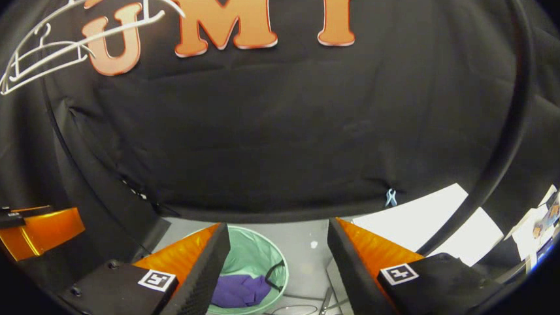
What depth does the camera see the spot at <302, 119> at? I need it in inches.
~34 in
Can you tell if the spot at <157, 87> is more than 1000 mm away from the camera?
no
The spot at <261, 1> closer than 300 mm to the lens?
no
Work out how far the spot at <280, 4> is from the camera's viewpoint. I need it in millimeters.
~546 mm
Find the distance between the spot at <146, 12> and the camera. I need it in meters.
~0.44 m
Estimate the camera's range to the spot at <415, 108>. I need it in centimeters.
~89 cm
